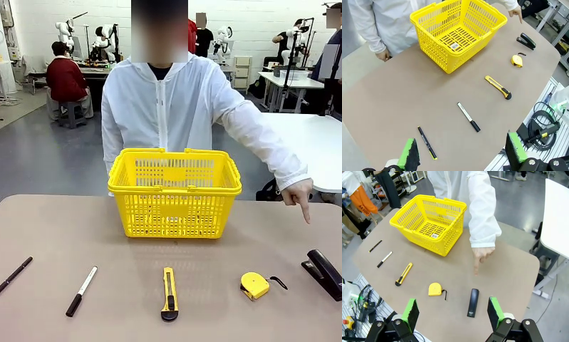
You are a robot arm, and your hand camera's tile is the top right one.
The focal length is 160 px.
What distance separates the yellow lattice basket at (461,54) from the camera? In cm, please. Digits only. 53.9
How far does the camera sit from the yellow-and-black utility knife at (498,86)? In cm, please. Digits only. 69.8
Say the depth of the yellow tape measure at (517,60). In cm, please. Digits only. 77.9
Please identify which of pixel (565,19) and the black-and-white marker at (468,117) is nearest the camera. black-and-white marker at (468,117)
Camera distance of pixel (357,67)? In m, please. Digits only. 1.623
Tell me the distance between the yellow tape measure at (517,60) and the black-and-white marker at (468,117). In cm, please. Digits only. 40.4
